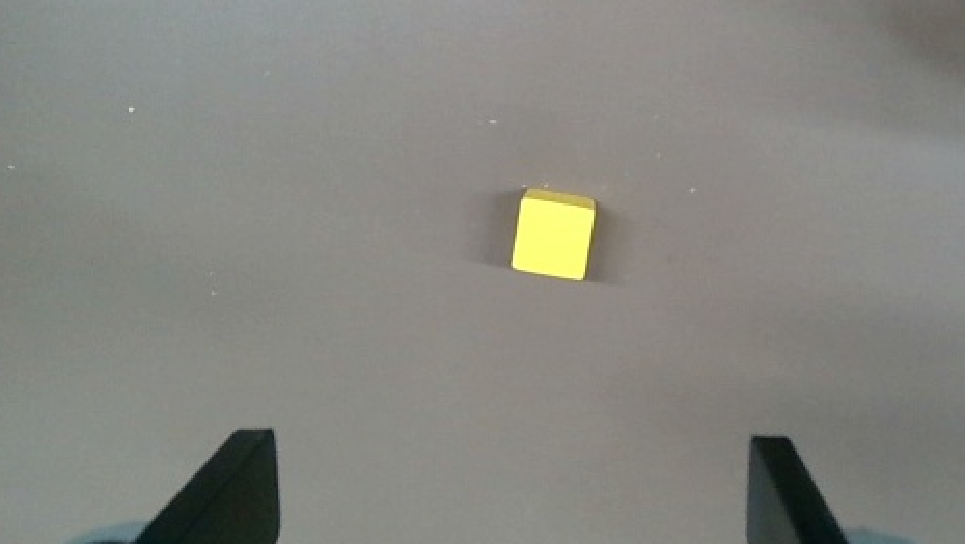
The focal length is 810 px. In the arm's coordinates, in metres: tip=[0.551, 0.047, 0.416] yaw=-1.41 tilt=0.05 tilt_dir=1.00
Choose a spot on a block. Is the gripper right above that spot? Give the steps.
Block: at (553, 241)
Where the gripper would land: (573, 206)
Error right in the image: about -0.014 m
Error up in the image: about -0.023 m
Image right, in the arm's axes = (cos(yaw), sin(yaw)) = (cos(-1.41), sin(-1.41)) = (0.160, -0.987)
Image up, in the arm's axes = (-sin(yaw), cos(yaw)) = (0.987, 0.160)
Move = error right * image right + error up * image up = -0.014 * (0.160, -0.987) + (-0.023) * (0.987, 0.160) = (-0.025, 0.010) m
Target = tip + move = (0.551, 0.047) + (-0.025, 0.010) = (0.526, 0.057) m
Length of the move = sqrt((-0.025)^2 + 0.010^2) = 0.027 m
Lined up (within 0.02 m)? 0.027 >= 0.02, so no
